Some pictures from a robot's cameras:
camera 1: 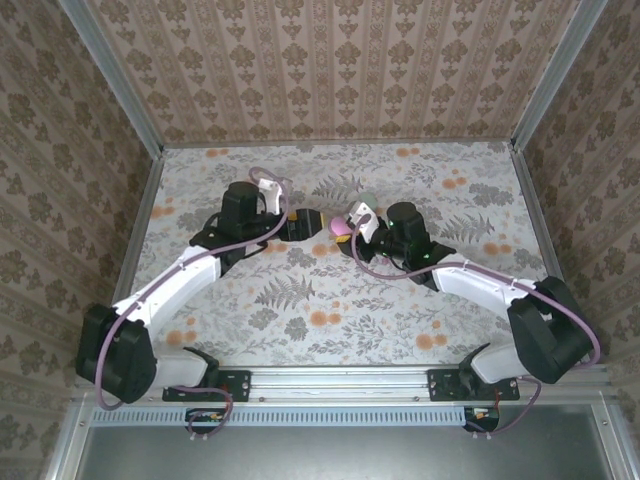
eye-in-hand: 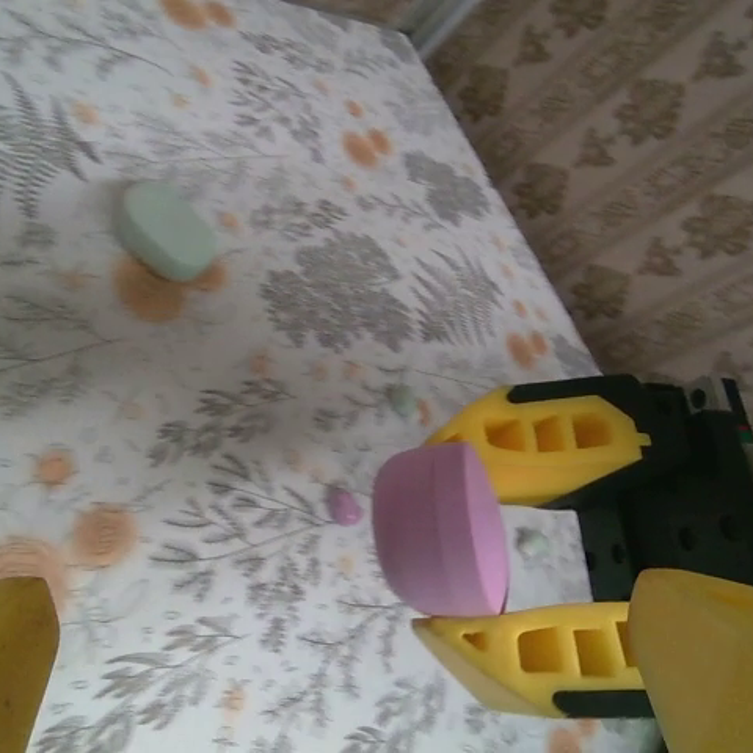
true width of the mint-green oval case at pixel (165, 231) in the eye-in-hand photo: 6.1 centimeters
